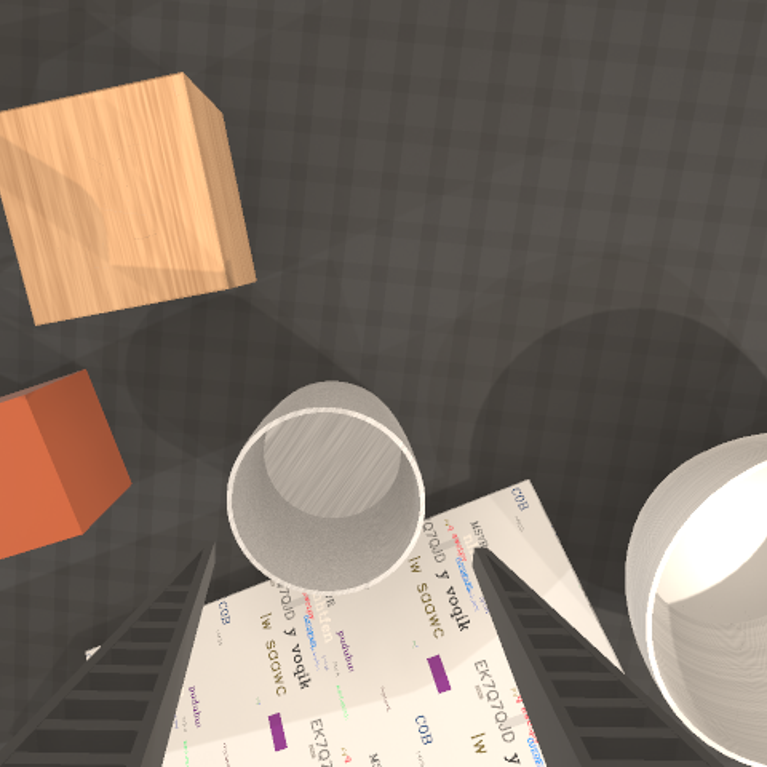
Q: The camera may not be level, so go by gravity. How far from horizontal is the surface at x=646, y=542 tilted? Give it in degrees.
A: 81 degrees.
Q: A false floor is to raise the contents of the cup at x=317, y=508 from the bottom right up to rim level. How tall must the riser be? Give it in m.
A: 0.05 metres.
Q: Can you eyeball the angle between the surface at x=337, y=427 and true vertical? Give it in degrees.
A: 90 degrees.
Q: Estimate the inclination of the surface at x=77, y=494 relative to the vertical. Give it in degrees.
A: 0 degrees.
